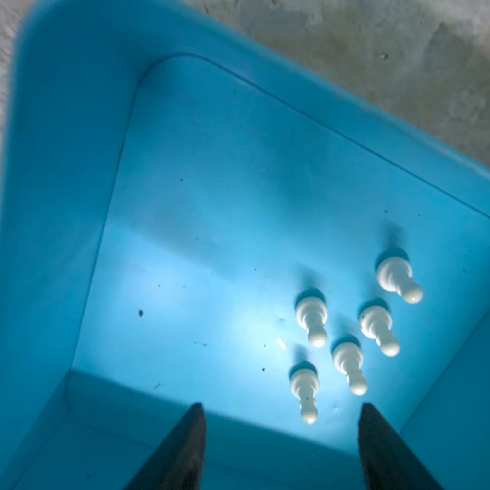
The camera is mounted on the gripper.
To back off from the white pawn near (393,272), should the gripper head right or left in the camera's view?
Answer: left
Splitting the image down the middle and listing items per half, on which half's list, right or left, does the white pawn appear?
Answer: right
